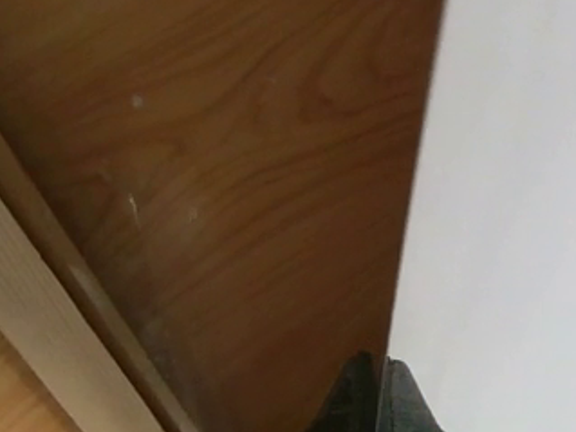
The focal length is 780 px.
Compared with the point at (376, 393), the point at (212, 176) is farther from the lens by 7.8cm.
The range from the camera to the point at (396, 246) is 22.3cm.
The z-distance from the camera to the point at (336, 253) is 21.7cm.
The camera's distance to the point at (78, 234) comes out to 19.1cm.
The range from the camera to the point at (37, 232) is 16.2cm.
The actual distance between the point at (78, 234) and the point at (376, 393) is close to 9.8cm.
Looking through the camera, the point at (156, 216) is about 19.5cm away.
